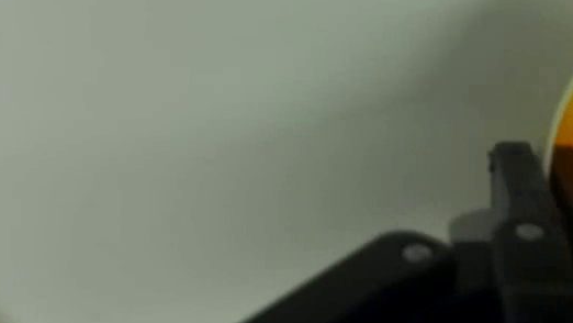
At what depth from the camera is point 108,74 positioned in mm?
208

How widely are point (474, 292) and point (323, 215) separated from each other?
8.3 centimetres

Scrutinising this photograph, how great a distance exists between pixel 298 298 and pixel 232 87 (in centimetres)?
9.9

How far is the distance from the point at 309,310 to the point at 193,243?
10.1 cm

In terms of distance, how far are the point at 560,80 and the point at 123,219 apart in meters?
0.11

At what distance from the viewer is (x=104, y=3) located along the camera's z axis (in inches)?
8.14

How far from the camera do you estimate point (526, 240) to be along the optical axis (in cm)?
12.3

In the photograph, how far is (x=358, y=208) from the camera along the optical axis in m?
0.20

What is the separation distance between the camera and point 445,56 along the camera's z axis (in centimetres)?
19.4

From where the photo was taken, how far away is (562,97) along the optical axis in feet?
0.56

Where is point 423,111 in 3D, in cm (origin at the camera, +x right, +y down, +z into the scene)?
(3.4, -1.2, 19.6)

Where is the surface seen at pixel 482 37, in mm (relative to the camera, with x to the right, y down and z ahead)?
(48, -30, 193)

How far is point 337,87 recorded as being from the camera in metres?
0.20

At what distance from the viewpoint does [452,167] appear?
7.72 inches

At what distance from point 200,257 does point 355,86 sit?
58 mm

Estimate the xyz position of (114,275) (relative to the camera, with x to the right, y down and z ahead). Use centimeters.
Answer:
(-4.2, 2.8, 21.2)

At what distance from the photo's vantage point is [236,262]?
0.21 m

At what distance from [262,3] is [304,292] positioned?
10.4 centimetres
